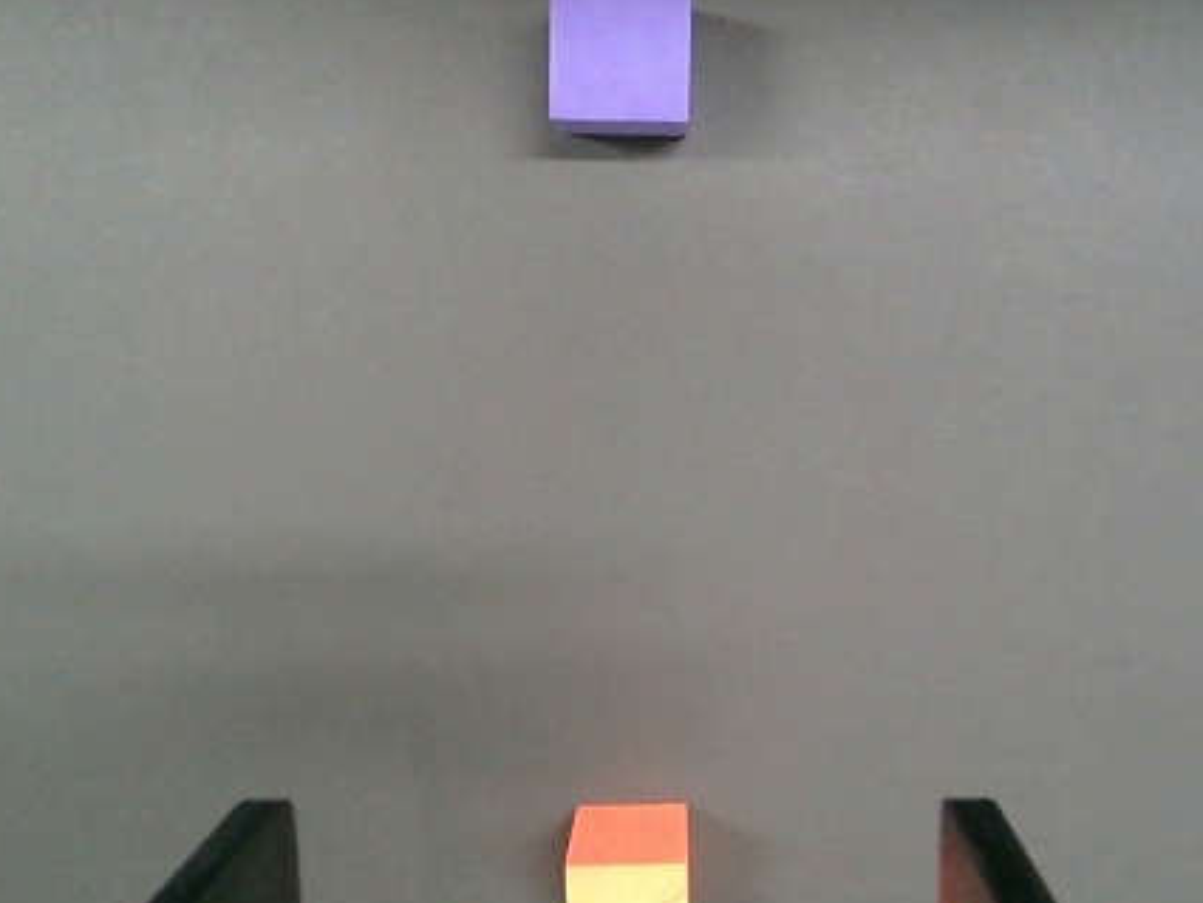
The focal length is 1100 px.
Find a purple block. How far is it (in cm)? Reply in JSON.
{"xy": [621, 35], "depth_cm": 47.2}
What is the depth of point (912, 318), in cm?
54.7
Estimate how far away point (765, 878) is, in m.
0.602
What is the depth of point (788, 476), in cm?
56.2
